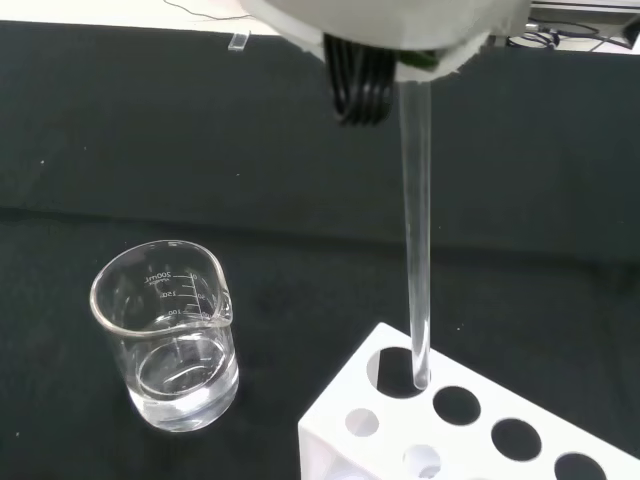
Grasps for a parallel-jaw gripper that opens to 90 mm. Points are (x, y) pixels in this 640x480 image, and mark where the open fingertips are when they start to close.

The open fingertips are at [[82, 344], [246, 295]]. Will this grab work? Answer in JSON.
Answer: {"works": true}

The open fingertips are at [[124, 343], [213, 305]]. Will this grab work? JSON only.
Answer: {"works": false, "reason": "too_narrow"}

